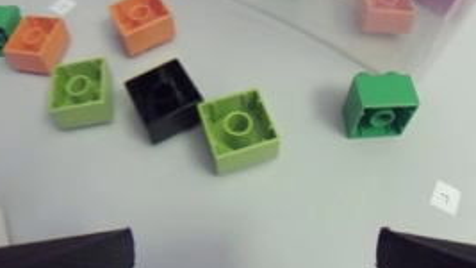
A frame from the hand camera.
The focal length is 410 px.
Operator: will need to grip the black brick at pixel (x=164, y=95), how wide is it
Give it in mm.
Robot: 31 millimeters.
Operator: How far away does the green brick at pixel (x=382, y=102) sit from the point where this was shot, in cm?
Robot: 19.0 centimeters.
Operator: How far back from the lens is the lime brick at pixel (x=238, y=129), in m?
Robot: 0.202 meters.
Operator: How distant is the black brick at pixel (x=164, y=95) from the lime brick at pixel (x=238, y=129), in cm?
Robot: 4.3 centimeters.
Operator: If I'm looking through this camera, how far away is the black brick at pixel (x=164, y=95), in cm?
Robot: 20.6 centimeters.
